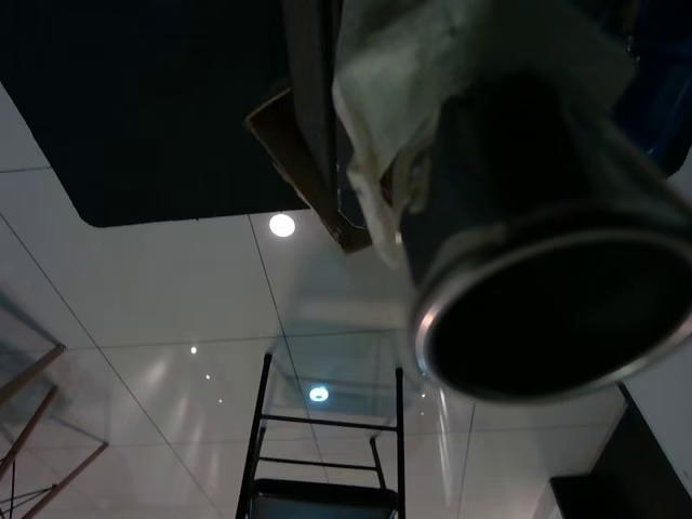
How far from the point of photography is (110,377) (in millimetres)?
1195

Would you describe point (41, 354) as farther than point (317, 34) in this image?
Yes

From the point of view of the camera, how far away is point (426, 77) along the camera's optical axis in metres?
0.110

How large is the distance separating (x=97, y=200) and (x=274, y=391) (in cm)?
67.3

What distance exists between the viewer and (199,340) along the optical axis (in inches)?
42.76

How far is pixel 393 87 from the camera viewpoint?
0.112 metres

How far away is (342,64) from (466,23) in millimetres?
39

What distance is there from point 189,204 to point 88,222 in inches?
9.19

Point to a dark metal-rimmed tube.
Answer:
(540,292)

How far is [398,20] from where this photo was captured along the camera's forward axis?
0.316 feet

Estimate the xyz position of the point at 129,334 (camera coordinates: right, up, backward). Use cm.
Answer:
(-55.8, -18.2, -108.7)

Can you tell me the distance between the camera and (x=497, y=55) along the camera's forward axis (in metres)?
0.107

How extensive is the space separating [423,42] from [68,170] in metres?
0.863

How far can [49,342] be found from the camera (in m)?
1.118

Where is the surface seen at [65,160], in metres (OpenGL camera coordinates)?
(-0.508, 0.187, -0.762)

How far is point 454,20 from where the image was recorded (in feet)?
0.347
